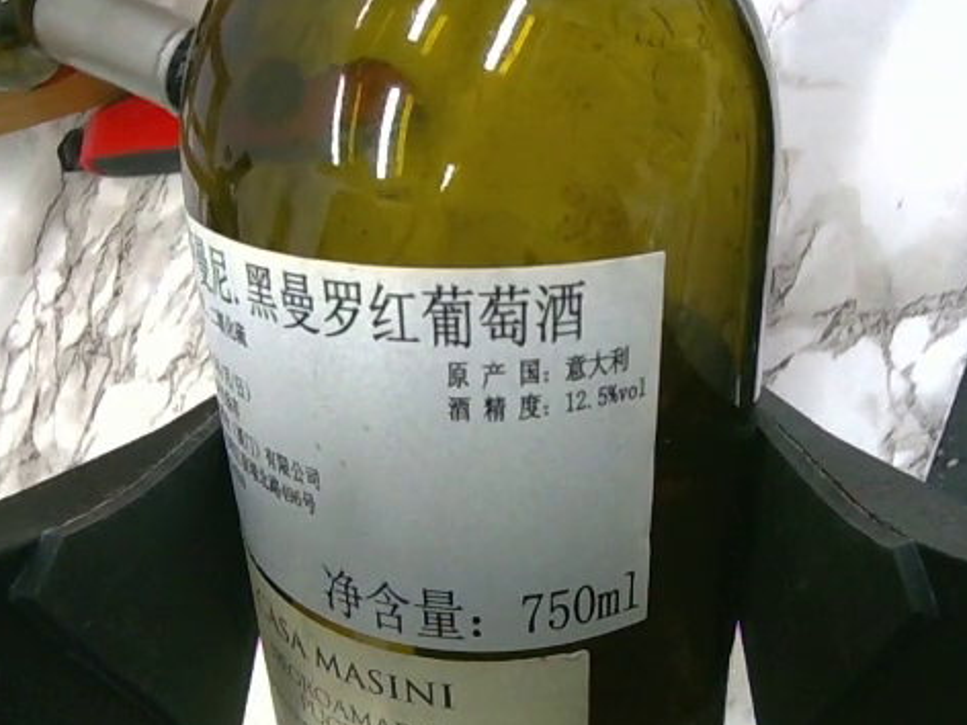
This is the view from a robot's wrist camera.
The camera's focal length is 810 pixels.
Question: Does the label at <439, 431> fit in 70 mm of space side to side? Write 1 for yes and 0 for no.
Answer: 1

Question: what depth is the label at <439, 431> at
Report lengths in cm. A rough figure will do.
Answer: About 8 cm.

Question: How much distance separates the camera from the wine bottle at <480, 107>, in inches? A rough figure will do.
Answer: About 3 in.

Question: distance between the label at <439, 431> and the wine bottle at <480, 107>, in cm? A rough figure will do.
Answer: About 3 cm.

